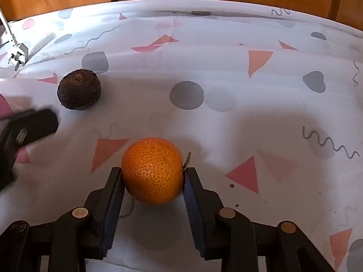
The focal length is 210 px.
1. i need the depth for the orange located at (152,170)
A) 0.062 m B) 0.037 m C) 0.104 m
C
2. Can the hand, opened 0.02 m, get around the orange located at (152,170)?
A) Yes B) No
B
